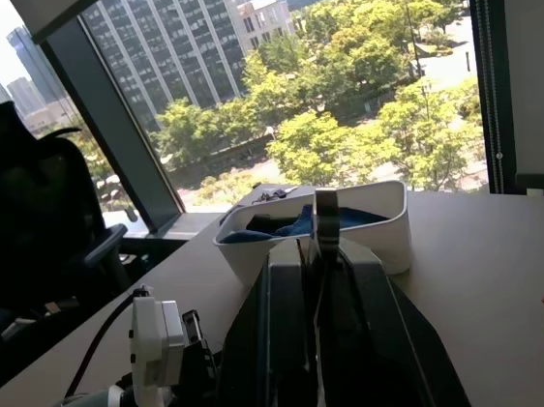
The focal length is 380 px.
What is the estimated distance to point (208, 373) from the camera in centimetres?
26.9

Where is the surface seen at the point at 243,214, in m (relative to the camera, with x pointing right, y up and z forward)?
(-0.045, -0.018, 0.608)

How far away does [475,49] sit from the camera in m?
0.65

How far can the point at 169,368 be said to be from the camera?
0.24 meters

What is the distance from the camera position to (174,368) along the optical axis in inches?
9.53

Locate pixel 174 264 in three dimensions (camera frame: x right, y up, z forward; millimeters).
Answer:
(-182, -116, 715)

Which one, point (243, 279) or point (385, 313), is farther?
point (243, 279)

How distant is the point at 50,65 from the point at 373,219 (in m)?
1.33

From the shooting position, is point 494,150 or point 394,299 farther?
point 494,150

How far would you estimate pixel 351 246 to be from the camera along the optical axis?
85 millimetres

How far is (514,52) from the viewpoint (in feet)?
1.96

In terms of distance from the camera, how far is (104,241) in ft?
3.39

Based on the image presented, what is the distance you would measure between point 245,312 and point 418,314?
0.03 meters

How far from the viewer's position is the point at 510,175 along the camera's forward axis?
0.67 meters

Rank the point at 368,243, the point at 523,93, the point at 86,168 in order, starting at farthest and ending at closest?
the point at 86,168
the point at 523,93
the point at 368,243

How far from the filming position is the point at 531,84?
60.1 cm

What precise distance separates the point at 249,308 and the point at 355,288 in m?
0.02

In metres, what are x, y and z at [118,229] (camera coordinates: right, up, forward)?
(-0.436, -0.076, 1.084)

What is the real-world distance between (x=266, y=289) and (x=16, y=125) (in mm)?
1255

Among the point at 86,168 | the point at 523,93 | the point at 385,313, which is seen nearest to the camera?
the point at 385,313

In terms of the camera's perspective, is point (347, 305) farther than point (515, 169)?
No

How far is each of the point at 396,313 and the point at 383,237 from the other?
0.39 m
